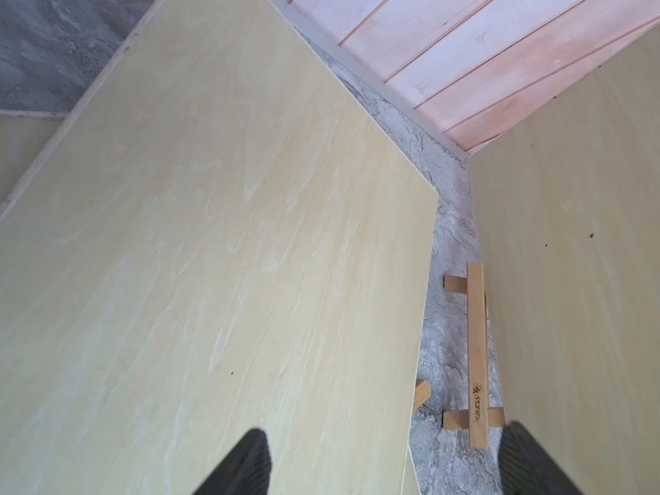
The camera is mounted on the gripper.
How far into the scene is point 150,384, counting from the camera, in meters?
Roughly 0.185 m.
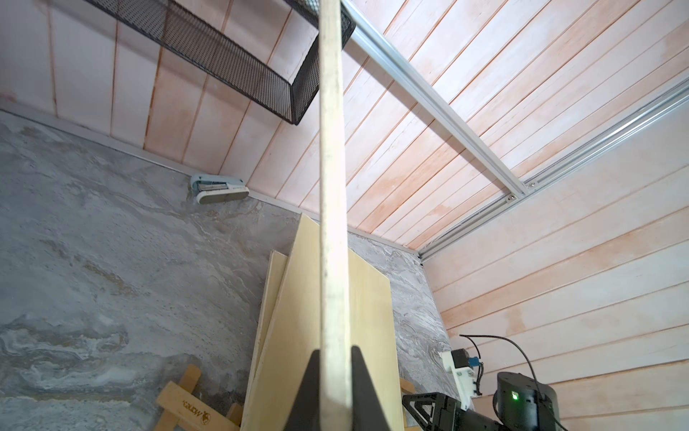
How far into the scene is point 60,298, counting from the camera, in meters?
Roughly 0.284 m.
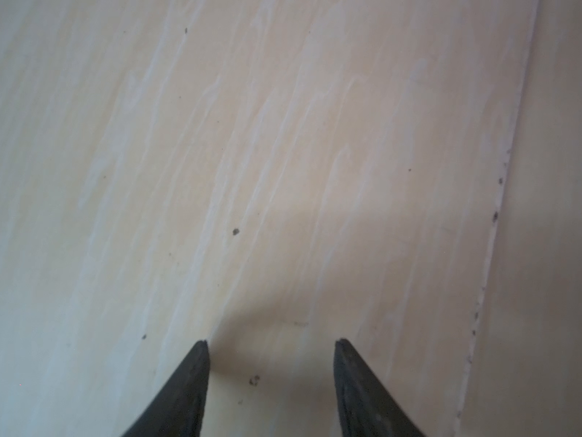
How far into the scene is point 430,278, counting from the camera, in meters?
Roughly 0.115 m.
